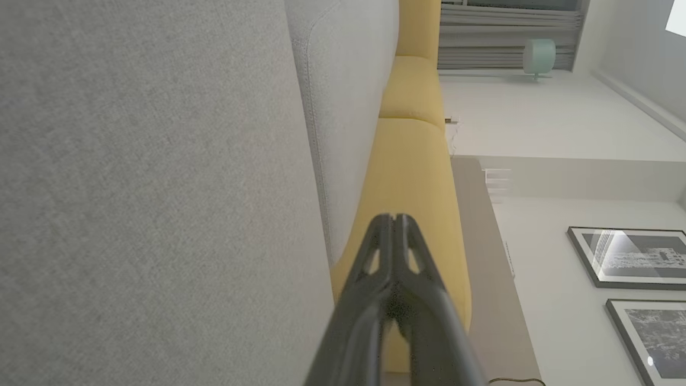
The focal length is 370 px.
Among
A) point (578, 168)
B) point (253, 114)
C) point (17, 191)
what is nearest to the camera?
point (17, 191)

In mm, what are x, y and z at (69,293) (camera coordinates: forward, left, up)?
(152, 103, -38)

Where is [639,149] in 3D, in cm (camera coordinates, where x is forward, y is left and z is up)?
(201.0, -177.4, 26.6)

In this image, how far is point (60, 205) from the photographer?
0.147 metres

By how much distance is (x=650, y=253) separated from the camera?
1.604m

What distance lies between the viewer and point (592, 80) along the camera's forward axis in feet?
10.688

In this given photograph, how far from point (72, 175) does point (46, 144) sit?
1.4cm

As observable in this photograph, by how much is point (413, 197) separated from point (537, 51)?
263.3cm

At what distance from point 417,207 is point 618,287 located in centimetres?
108.3

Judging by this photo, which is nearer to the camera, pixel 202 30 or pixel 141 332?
pixel 141 332

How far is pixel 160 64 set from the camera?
7.59 inches

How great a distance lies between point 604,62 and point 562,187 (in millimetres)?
2171

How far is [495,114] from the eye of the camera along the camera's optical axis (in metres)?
2.567

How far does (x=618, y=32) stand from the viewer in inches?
122.07

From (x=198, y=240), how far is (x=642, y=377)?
1.556 m

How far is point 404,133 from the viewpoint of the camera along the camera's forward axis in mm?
1616

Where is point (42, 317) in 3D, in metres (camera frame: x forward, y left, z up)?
(0.143, 0.107, -0.045)

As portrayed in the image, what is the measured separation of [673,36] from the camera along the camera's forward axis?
237.9cm

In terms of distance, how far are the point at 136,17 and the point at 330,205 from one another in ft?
1.957

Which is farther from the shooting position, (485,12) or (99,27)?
(485,12)

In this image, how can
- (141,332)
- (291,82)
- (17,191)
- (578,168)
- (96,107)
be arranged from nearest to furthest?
(17,191) → (96,107) → (141,332) → (291,82) → (578,168)

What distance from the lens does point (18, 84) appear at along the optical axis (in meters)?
0.130

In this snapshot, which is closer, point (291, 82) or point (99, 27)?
point (99, 27)
